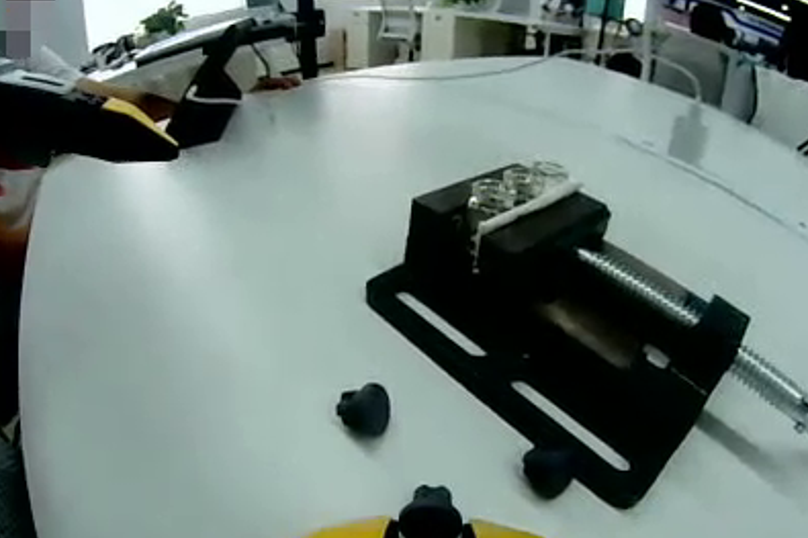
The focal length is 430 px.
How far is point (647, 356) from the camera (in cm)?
14.9
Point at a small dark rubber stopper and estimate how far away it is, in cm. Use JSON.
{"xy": [365, 410], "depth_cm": 14.5}
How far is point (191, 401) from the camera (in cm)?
15.8
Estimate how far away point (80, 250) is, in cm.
24.1
